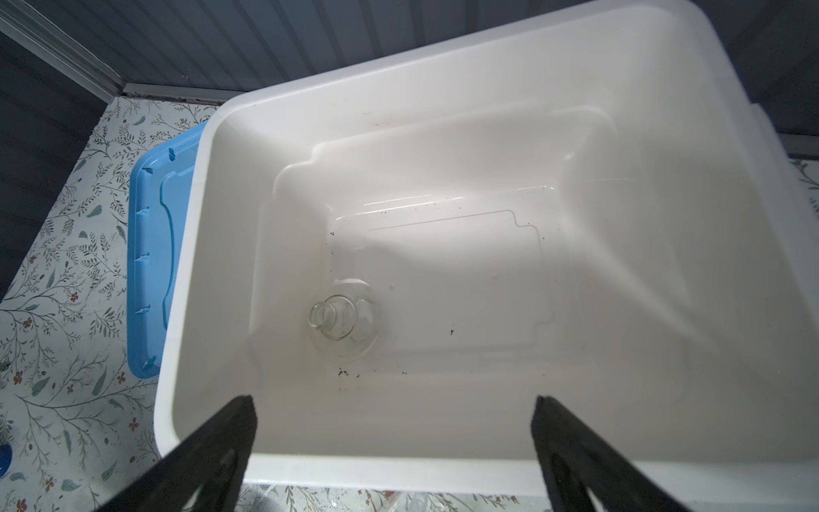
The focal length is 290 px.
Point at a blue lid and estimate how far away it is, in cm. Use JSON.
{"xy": [163, 169], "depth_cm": 46.1}
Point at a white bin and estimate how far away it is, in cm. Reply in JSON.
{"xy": [538, 173], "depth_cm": 30.8}
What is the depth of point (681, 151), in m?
0.173
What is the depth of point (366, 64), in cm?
21.0
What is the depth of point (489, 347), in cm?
28.9
